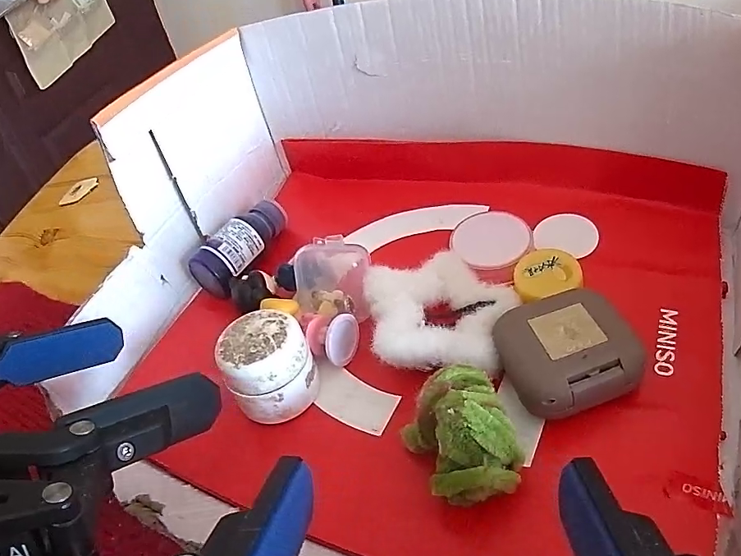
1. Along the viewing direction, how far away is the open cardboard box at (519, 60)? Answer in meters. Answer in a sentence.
The estimated depth of the open cardboard box at (519, 60) from the camera is 0.208 meters.
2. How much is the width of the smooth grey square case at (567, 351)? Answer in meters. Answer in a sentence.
The estimated width of the smooth grey square case at (567, 351) is 0.049 meters.
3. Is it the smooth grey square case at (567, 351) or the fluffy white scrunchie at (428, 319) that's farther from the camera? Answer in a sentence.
For the smooth grey square case at (567, 351) versus the fluffy white scrunchie at (428, 319), the deeper object is the fluffy white scrunchie.
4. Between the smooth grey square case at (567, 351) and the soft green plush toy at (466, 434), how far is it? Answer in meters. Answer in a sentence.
In the real scene, the soft green plush toy at (466, 434) and the smooth grey square case at (567, 351) are separated by 0.050 meters, point to point.
